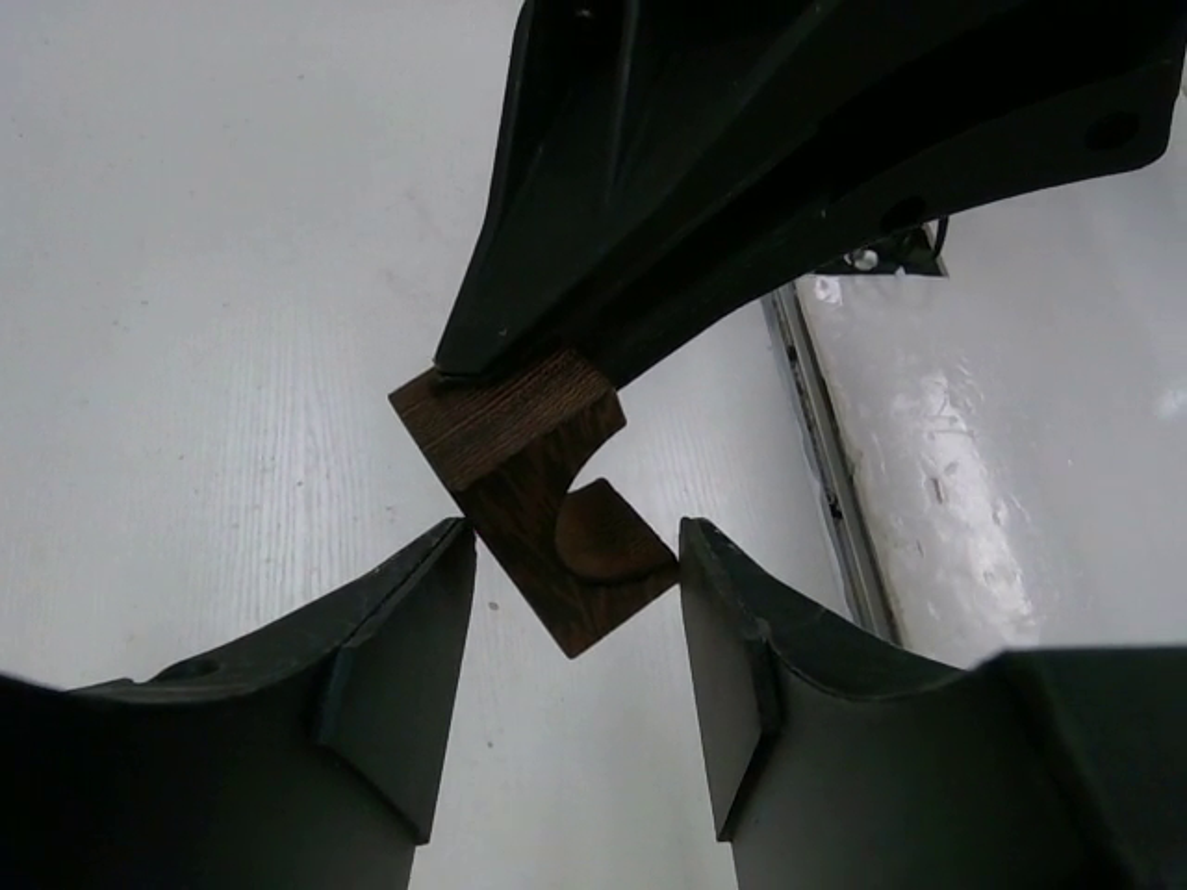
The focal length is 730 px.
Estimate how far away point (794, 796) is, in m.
0.065
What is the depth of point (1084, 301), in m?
0.589
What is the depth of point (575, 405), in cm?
11.2
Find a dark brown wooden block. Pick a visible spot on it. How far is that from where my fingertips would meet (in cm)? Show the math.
Where the fingertips would meet: at (570, 534), depth ~ 14.9 cm
Dark brown wooden block: at (509, 444), depth ~ 11.1 cm
Forward = object depth - fingertip depth = 11.1 - 14.9 = -3.8 cm
Right of the fingertips ~ -0.8 cm
Down from the fingertips ~ -1.8 cm
Straight-line distance = sqrt(forward**2 + right**2 + down**2) = sqrt((-3.8)**2 + (-0.8)**2 + (-1.8)**2) = 4.3 cm
